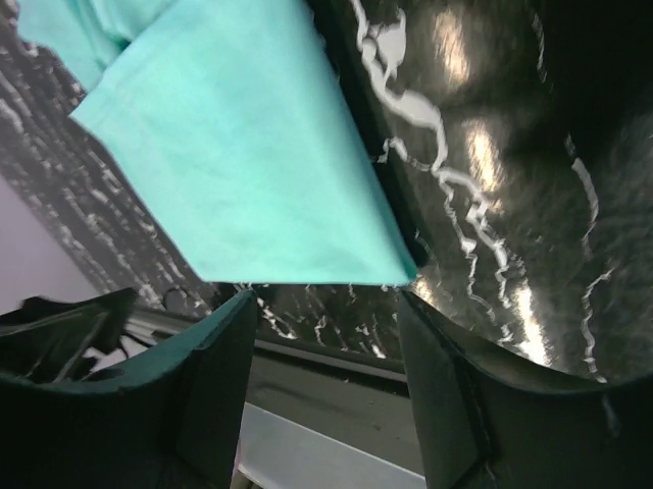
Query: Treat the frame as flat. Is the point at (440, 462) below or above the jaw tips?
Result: Below.
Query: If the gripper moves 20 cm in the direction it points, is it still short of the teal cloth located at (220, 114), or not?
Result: No.
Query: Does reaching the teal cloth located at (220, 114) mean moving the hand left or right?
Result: left
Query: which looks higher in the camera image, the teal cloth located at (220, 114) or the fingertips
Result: The teal cloth located at (220, 114).
